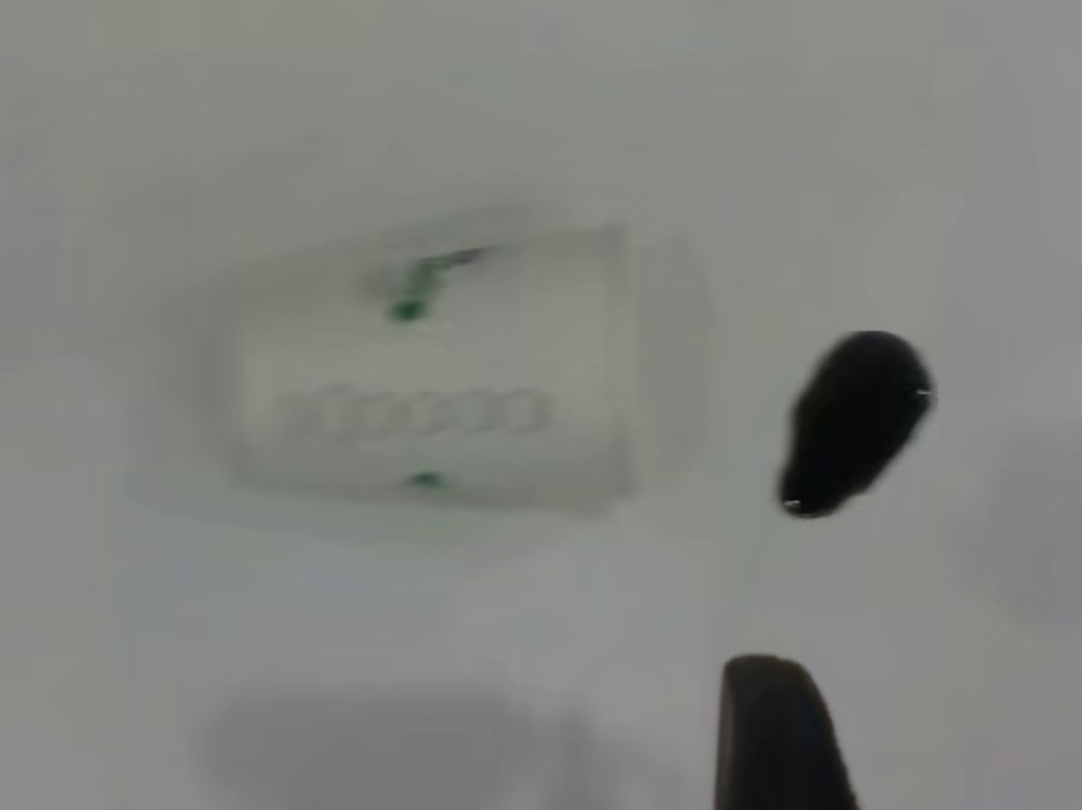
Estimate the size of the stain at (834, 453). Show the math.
Actual size ≈ 7.5 cm
Edge pixels: (796, 517), (902, 340)
Apparent size = sqrt((902 - 796)^2 + (517 - 340)^2) = 206 px
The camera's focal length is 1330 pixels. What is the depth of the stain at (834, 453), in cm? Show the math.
Depth = focal length * actual size / apparent size = 1330 * 7.5 / 206 = 48.4 cm
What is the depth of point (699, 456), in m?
0.454
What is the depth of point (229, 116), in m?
0.471
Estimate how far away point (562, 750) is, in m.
0.429
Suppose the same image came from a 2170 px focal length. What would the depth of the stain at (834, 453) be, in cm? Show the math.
Depth = focal length * actual size / apparent size = 2170 * 7.5 / 206 = 79.0 cm
